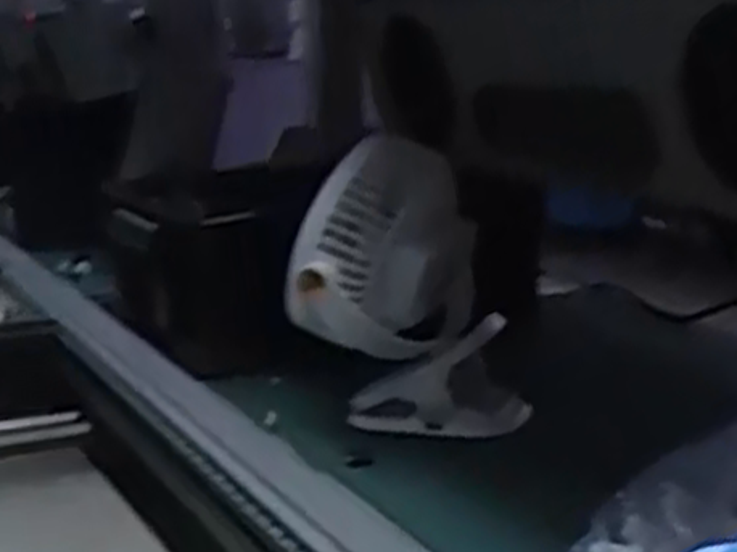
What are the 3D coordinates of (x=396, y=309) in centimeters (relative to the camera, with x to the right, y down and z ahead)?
(1.9, 2.2, 78.1)

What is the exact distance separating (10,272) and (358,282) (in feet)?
2.45

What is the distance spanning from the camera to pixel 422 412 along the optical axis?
2.573 ft

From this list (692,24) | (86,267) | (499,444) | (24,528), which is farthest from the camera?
(86,267)

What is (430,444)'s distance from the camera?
2.531 feet

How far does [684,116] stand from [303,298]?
27.2cm

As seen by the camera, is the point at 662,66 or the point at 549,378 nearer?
the point at 662,66

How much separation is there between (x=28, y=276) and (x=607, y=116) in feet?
2.67

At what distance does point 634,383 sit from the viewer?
77.9 centimetres

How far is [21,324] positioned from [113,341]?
4.10 inches

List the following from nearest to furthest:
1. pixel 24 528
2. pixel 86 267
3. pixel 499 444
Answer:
pixel 499 444
pixel 24 528
pixel 86 267

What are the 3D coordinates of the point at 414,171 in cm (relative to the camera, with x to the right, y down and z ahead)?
(2.9, -6.7, 76.3)

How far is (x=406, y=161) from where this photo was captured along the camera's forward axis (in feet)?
2.50

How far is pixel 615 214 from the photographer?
2.637 ft

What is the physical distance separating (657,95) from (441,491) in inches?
11.43

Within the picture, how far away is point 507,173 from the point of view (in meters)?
0.83

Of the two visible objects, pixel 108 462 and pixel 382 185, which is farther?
pixel 108 462

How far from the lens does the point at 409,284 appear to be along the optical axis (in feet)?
2.52

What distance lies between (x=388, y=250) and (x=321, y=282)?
0.05 meters

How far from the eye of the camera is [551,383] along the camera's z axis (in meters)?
0.83

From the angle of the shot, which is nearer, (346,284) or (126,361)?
(346,284)

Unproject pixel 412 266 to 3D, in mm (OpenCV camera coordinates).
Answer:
(29, -6, 766)

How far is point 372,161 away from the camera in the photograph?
2.459ft
